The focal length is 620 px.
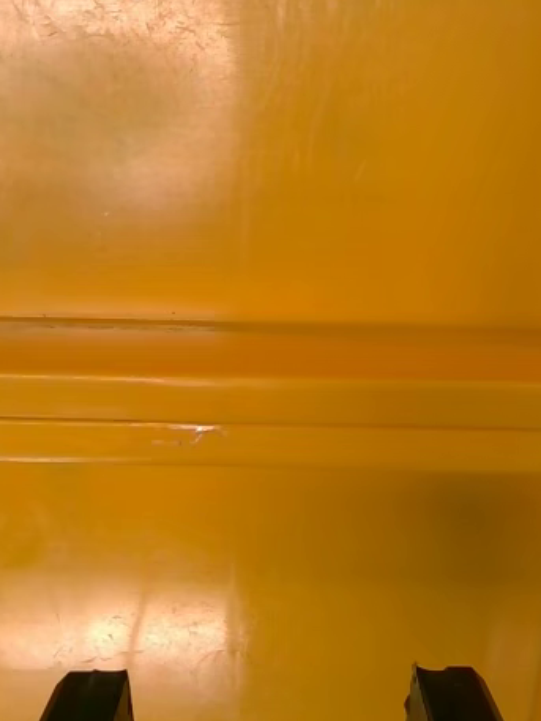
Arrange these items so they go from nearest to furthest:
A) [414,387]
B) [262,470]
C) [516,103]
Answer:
[414,387], [516,103], [262,470]

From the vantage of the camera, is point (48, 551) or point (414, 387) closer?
point (414, 387)

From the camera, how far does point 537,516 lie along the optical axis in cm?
26.8

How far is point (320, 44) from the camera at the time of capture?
0.227 m

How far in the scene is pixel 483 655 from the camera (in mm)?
285

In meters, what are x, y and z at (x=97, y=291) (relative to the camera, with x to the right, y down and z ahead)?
(-0.069, -0.027, 0.248)

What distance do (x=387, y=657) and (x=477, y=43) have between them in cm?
26.2

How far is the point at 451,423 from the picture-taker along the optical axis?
0.630 ft

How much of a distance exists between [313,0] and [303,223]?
76mm

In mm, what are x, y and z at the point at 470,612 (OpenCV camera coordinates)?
(93, 117, 280)

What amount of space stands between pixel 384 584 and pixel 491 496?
0.063m

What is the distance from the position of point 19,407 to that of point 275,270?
0.354 ft

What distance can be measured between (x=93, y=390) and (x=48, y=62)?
12.5 centimetres

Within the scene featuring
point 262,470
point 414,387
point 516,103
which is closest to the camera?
point 414,387

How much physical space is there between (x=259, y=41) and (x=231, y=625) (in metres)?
0.245

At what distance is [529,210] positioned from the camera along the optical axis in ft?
0.783

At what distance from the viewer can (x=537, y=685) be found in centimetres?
28.8

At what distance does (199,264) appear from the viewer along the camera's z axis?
24.5cm

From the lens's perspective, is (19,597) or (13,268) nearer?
(13,268)

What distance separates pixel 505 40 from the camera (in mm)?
225

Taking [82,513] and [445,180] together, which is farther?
[82,513]

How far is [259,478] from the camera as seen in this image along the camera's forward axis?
0.266 metres

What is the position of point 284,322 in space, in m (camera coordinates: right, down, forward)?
(0.006, -0.015, 0.249)
